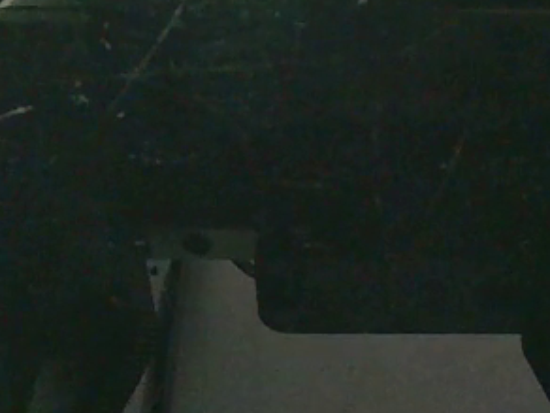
- If I'm looking through this camera, how far away is the point at column 456, row 148? Measure in millimetres. Leave out the unit.
= 66
- How far is it from the point at column 456, row 148 over to the point at column 456, row 66? Measure in millimetres. Leave out the unit.
= 7
- Estimate depth: the point at column 402, row 42. Measure in millimetres. Leave out the unit.
= 64
- Estimate the distance between the camera and the point at column 136, row 138. Measure in millimetres. Leave out the unit.
= 68
- In this picture, how far from the camera is the point at column 245, row 87? Measure in millimetres. Leave out the unit.
= 66
- i need the depth for the point at column 456, row 66
Measure in millimetres. Leave out the unit.
= 65
